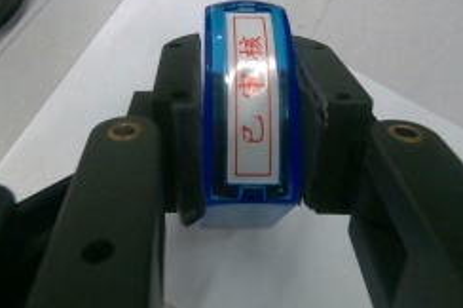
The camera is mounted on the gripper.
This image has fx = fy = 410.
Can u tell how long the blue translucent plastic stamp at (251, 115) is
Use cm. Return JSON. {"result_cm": 5.3}
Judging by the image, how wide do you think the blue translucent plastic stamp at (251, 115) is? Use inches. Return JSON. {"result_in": 0.8}
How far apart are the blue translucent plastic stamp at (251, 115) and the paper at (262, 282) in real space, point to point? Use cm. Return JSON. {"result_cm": 7.1}
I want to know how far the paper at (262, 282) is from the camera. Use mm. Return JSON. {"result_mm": 128}
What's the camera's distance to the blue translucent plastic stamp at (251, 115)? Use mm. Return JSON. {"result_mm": 80}
